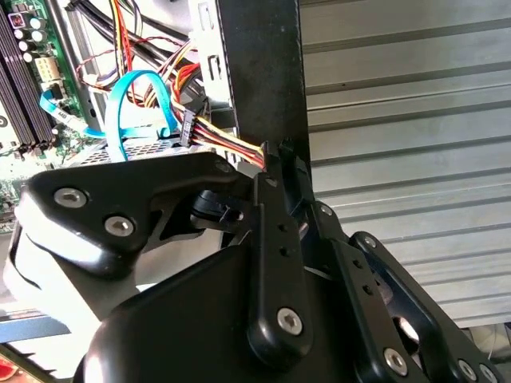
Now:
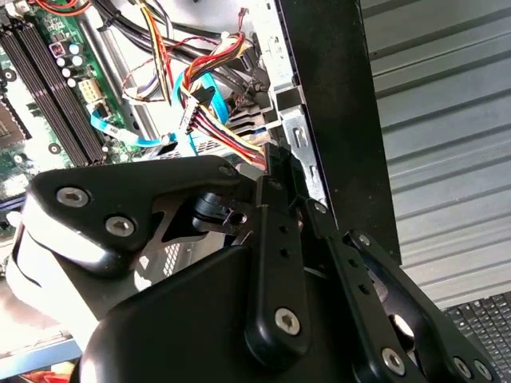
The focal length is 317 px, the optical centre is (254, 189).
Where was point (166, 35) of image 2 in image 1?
[132, 29]
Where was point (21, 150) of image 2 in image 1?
out of view
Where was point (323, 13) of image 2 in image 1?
[264, 44]
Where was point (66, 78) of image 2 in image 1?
[23, 52]
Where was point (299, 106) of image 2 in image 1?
[234, 128]
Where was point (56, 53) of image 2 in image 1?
[15, 23]
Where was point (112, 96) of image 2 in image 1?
[71, 79]
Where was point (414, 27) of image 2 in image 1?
[382, 67]
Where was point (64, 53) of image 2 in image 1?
[24, 25]
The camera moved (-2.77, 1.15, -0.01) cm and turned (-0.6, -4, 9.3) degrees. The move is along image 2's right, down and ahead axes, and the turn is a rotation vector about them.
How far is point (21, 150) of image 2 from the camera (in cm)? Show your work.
Match in image 1: out of view, so can't triangulate
Depth ≈ 31.9 cm
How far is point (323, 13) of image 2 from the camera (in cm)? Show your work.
Match in image 1: (264, 44)
Lens distortion: small
Corrected for the turn = (264, 44) rotated by (0.6, 4, -9.3) degrees = (262, 38)
Disparity in x = 262 - 323 = -61 px
Pixels from centre = 262 - 254 = 8 px
Depth = (focal length × move right - pixels from centre × move ahead) / disparity = (317 × (-2.77) - 8 × (-0.01)) / (-61) = (-878.09 - (-0.08)) / (-61) = -878.01 / (-61) = 14.4 cm
